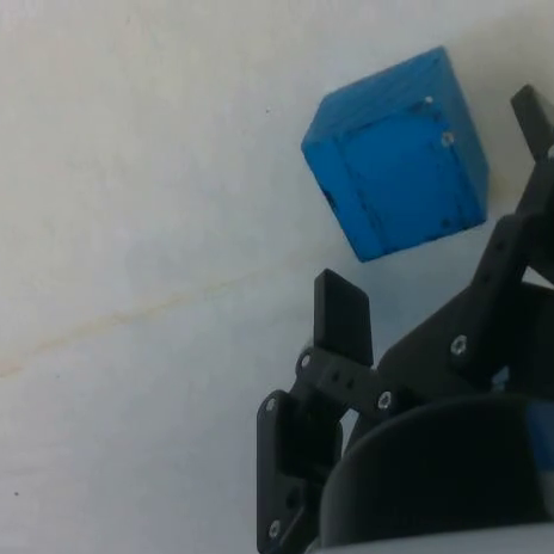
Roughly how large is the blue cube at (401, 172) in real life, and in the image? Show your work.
True size ~ 6.7 cm
Opposite edges: (364, 77), (429, 242)
Size in the image = sqrt((429 - 364)**2 + (242 - 77)**2) = 177 px
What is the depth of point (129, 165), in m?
0.313
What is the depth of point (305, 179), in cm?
30.3
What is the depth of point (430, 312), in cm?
33.3
